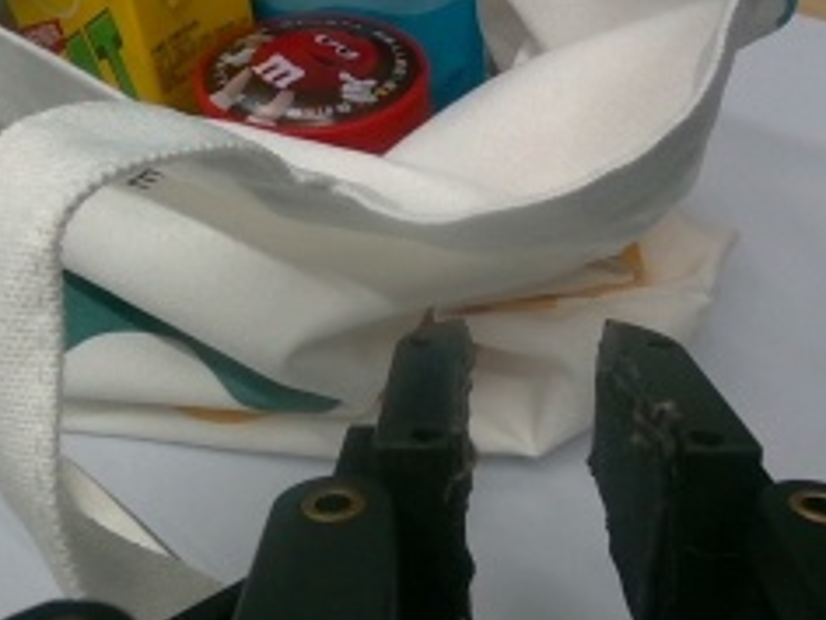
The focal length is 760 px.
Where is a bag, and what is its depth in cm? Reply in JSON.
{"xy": [260, 250], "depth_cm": 16.2}
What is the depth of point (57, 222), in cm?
7.9
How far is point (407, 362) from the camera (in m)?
0.10
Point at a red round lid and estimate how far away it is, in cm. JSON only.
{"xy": [316, 78], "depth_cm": 20.0}
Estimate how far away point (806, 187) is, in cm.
29.6
